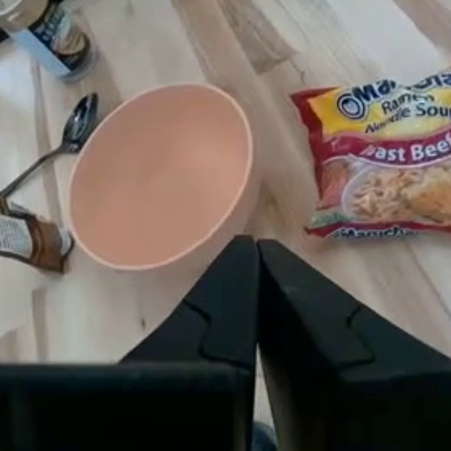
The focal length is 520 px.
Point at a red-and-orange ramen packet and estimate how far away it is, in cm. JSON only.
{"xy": [406, 142], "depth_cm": 31.8}
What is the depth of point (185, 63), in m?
0.519
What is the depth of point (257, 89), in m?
0.463
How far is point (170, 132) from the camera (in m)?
0.426
